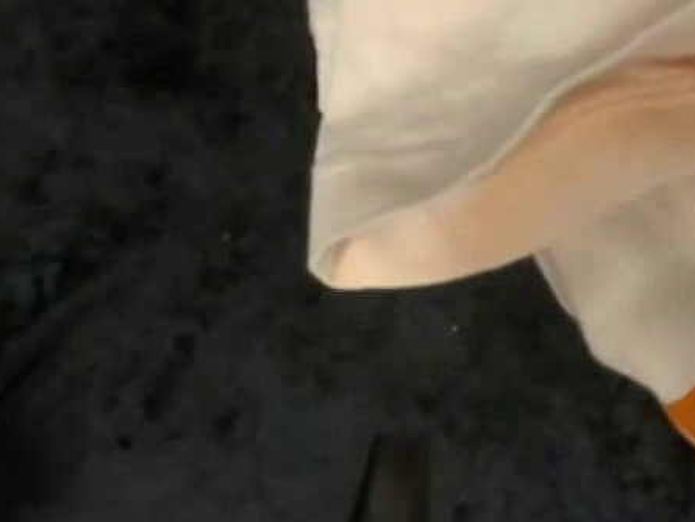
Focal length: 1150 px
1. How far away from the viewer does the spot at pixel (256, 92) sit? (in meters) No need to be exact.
~0.26 meters.
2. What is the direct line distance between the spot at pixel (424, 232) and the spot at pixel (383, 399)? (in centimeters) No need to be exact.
~10 centimeters.
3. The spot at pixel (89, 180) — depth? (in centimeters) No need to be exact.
~28 centimeters.
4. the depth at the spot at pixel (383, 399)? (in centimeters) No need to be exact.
~28 centimeters.
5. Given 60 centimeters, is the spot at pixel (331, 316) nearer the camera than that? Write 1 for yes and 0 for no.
1
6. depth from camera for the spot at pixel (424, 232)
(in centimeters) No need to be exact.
~19 centimeters.
